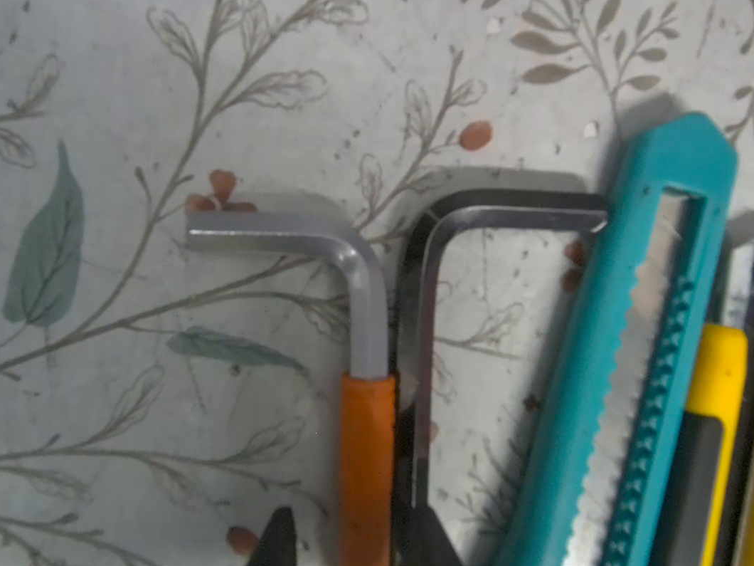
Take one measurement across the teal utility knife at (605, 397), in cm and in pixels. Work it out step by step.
True size ≈ 2.8 cm
Edges: (551, 384), (680, 415)
Size in pixels = sqrt((680 - 551)^2 + (415 - 384)^2) = 133 px
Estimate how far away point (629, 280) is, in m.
0.103
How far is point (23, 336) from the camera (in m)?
0.099
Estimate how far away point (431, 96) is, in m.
0.106
